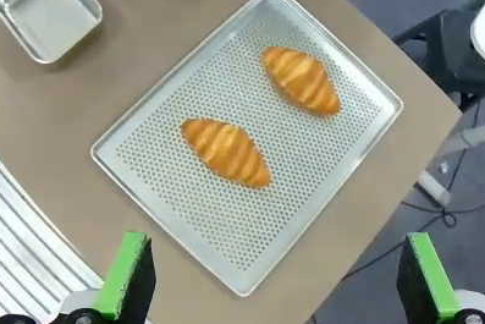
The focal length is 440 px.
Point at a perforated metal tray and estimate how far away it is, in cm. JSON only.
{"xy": [236, 228], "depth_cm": 62.2}
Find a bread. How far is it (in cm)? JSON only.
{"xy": [222, 144], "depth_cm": 60.3}
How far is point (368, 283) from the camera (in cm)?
150.0
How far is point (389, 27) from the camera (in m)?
1.841
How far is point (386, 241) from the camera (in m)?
1.555
